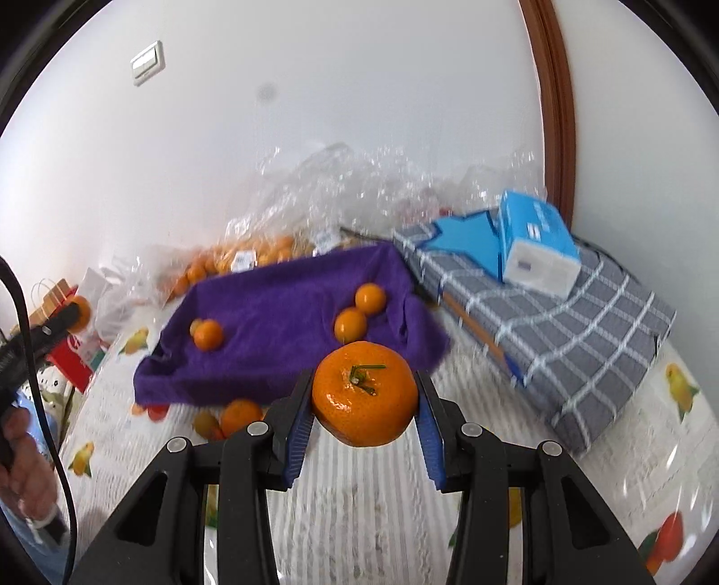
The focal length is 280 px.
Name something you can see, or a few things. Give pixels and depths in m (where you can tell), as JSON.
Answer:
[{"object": "mandarin", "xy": [364, 393], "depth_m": 0.096}, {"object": "folded grey checked cloth", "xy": [561, 332], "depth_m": 0.218}, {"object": "blue tissue box", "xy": [534, 242], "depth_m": 0.239}, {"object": "red box", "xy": [71, 355]}]

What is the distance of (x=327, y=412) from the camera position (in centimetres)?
9.3

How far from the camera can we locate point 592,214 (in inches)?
15.55

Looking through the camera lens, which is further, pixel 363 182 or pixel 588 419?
pixel 363 182

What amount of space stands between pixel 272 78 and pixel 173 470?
0.557 metres

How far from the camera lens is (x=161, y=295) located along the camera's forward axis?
0.406 metres

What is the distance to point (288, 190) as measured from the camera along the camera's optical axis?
1.529ft

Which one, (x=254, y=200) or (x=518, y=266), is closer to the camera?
(x=518, y=266)

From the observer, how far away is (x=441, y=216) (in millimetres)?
398

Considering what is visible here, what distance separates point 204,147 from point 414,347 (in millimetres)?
535

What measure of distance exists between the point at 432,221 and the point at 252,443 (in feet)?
1.189

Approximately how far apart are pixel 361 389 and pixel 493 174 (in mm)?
520

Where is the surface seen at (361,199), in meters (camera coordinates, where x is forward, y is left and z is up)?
(0.457, 0.005, 0.185)

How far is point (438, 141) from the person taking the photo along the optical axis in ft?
1.447

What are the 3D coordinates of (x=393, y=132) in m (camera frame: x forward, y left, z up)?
(0.433, -0.053, 0.316)

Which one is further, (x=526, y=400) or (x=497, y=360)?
(x=497, y=360)

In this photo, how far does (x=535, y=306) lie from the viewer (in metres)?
0.247

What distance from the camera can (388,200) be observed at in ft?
1.494
